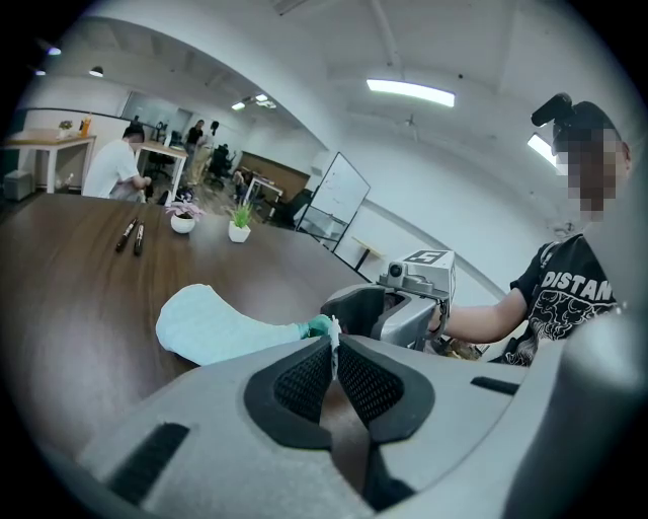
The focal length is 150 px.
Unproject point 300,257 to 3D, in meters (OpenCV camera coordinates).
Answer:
(-0.113, -0.008, 0.570)

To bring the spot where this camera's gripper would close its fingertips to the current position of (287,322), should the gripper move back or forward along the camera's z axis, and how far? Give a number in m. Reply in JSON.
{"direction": "forward", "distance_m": 0.167}

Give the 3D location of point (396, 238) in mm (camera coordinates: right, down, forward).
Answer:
(1230, -396, 2705)

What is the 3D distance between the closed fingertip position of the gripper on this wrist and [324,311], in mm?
58

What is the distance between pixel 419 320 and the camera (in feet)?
0.405

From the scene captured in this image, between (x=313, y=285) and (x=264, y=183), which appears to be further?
(x=264, y=183)

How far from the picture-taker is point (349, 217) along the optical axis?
294.7 cm

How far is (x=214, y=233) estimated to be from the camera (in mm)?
384

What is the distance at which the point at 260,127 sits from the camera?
434.9 cm

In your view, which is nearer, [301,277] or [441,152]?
[301,277]

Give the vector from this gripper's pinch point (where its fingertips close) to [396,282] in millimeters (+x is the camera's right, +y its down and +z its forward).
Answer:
(82, -23, 87)

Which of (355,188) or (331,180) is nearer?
(331,180)

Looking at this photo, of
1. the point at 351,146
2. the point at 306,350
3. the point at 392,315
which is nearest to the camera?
the point at 306,350

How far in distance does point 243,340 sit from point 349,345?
16.2 centimetres

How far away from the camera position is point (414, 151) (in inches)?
94.90

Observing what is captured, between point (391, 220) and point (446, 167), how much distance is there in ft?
4.827

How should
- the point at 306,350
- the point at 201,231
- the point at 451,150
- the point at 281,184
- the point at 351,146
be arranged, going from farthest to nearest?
1. the point at 281,184
2. the point at 351,146
3. the point at 451,150
4. the point at 201,231
5. the point at 306,350

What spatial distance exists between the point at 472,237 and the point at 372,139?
9.228ft

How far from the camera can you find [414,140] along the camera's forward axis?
2.345 meters

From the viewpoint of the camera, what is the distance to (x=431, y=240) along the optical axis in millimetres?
2394

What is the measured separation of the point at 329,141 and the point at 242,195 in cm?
245.1

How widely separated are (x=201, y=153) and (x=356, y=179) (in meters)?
3.966

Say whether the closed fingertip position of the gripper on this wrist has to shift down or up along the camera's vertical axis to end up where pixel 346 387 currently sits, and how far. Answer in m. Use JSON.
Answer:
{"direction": "down", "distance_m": 0.032}

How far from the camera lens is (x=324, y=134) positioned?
108.24 inches

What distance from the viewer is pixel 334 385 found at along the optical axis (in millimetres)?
206

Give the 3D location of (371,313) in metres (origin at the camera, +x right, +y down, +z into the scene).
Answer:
(0.054, 0.071, 0.193)

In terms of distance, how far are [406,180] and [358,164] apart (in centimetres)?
107.6
